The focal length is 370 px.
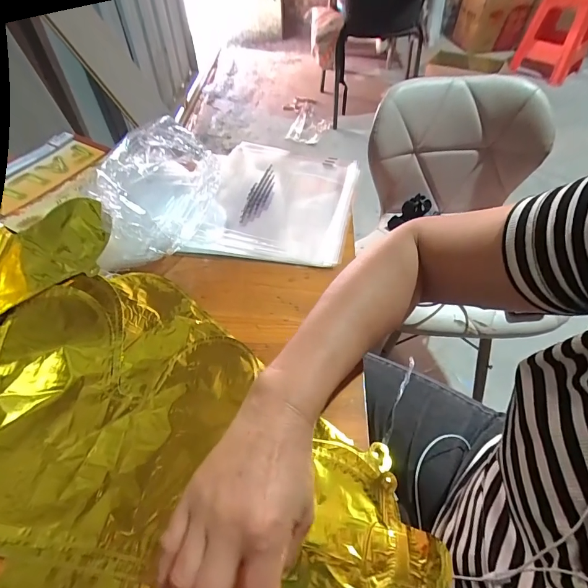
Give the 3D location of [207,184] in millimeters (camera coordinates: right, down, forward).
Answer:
(-109, -139, 470)

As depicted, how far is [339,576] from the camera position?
262mm

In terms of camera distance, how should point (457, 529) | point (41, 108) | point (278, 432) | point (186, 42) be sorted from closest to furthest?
point (278, 432), point (457, 529), point (41, 108), point (186, 42)

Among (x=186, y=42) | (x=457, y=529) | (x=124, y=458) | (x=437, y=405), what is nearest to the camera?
(x=124, y=458)

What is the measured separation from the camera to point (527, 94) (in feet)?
2.75

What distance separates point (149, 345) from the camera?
0.38 m

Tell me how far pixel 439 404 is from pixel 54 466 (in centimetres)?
47.0

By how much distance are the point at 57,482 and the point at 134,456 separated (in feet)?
0.20

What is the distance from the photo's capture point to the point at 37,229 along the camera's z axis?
1.437 feet

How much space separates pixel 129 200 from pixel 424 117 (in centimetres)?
73.6

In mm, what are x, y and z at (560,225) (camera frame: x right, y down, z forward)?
(181, -46, 252)

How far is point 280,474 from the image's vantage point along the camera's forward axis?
0.23 meters

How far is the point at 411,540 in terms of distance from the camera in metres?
0.28

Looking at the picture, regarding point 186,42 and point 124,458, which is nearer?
point 124,458

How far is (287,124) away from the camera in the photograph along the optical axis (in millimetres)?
2405

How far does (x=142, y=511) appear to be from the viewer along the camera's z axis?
28.7 cm

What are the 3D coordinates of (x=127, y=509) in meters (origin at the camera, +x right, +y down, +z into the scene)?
(-0.129, 0.167, 0.288)

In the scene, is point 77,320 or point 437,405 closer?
point 77,320

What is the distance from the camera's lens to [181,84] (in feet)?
7.78

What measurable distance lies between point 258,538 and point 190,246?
0.33 meters

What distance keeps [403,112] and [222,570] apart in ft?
3.01

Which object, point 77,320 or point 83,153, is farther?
point 83,153

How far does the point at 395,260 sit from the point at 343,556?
9.40 inches
